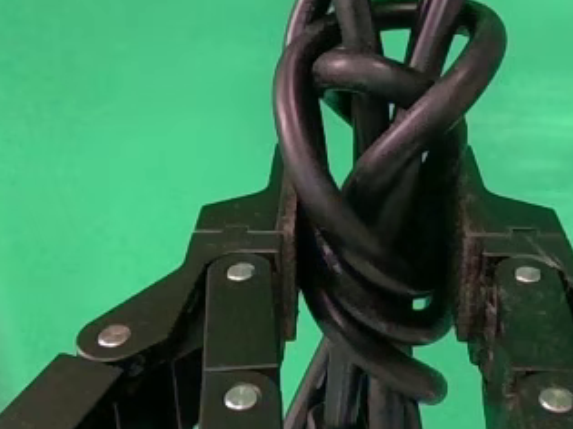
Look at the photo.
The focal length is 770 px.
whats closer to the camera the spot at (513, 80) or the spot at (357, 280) spot at (357, 280)
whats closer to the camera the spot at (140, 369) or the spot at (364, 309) spot at (140, 369)
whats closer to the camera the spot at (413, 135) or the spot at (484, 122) spot at (413, 135)
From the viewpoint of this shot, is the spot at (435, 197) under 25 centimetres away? yes
